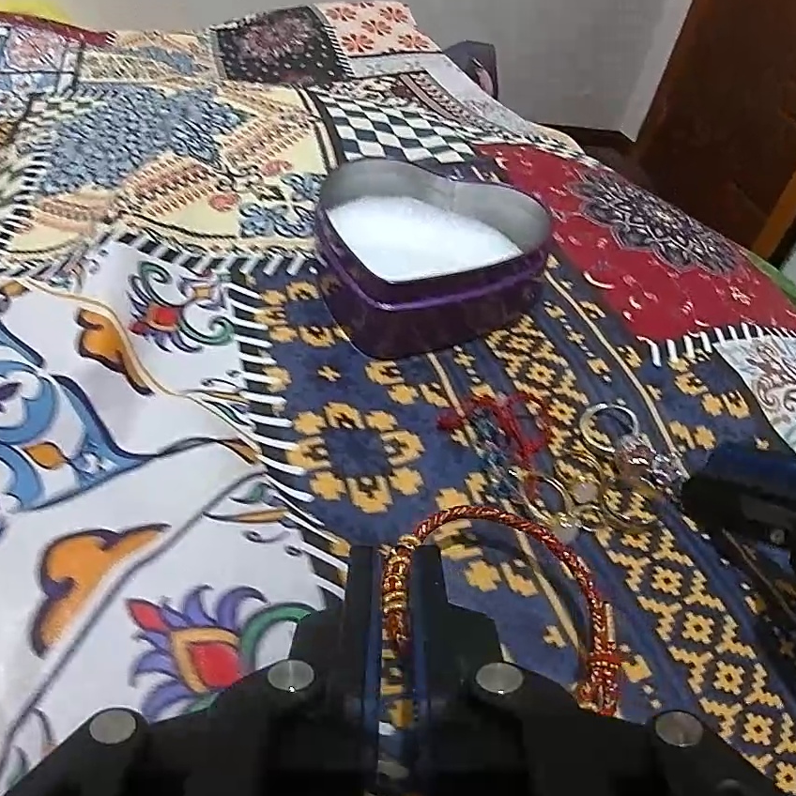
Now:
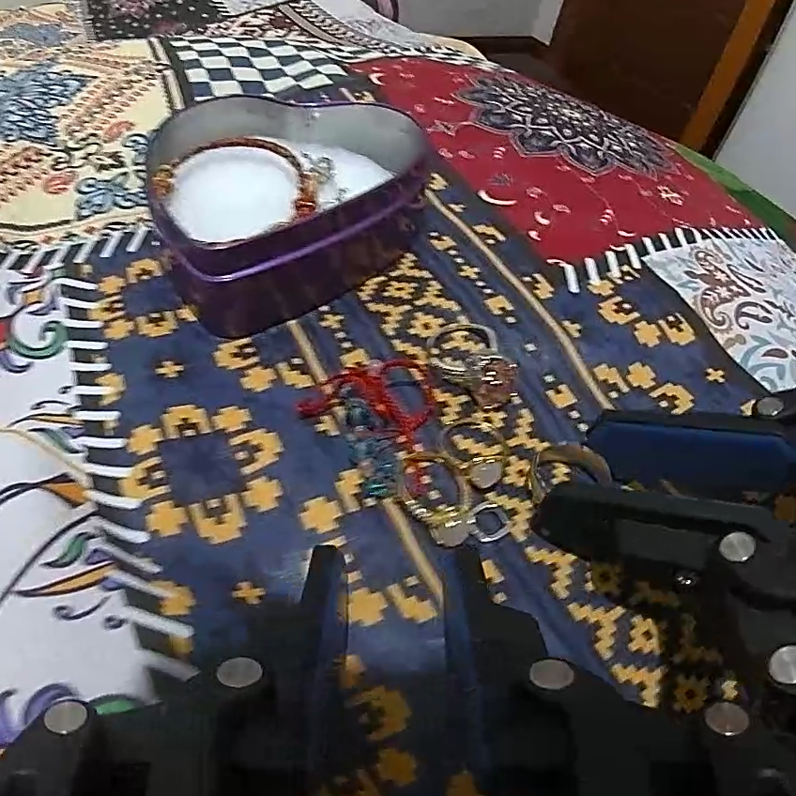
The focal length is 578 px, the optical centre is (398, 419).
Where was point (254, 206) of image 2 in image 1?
[410, 256]
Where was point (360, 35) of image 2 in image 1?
[475, 115]
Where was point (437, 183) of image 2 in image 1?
[552, 262]
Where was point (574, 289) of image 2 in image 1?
[656, 363]
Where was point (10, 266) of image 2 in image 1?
[182, 263]
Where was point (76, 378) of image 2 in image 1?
[243, 366]
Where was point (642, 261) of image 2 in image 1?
[713, 347]
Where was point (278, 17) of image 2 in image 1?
[398, 86]
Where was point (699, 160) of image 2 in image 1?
[767, 267]
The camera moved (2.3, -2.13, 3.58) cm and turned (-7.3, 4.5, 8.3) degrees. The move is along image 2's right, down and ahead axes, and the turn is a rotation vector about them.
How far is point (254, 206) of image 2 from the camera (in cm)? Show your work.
Same point in image 1: (410, 256)
Lens distortion: too large to triangulate
Depth ≈ 17.5 cm
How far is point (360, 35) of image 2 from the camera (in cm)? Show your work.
Same point in image 1: (475, 115)
Lens distortion: too large to triangulate
Depth ≈ 44.7 cm
